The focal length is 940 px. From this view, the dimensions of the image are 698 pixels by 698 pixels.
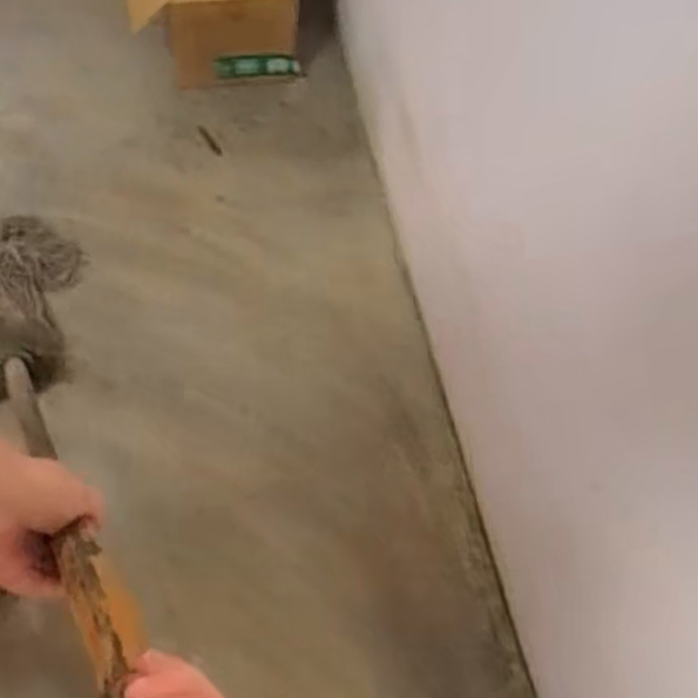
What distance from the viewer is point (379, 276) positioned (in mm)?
1512

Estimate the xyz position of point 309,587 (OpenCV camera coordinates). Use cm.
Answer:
(-6.1, 30.9, 133.0)

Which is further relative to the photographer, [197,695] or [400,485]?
[400,485]

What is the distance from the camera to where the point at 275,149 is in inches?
61.72

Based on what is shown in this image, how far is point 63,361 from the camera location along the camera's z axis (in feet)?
4.349

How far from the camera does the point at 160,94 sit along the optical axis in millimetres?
1559

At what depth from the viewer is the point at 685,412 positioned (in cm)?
137.0

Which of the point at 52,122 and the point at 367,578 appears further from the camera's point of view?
the point at 52,122

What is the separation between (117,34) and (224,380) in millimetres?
650

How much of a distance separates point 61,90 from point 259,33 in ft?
1.199

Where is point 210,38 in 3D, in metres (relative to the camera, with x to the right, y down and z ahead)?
(-0.233, -0.531, 1.531)

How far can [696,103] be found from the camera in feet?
4.474

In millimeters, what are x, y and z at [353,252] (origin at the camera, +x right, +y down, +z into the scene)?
(4, -159, 1523)

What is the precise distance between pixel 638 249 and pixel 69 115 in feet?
3.062

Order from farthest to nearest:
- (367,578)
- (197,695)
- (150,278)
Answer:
(150,278) > (367,578) > (197,695)

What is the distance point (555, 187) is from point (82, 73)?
812 millimetres

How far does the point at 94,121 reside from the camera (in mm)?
1538

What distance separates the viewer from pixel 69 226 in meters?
1.488

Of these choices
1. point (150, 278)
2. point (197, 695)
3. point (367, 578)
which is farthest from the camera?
point (150, 278)

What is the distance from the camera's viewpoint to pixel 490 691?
1.294 m

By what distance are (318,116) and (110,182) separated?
0.372 meters

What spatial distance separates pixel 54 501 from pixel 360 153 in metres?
1.106

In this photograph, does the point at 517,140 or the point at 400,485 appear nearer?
the point at 400,485
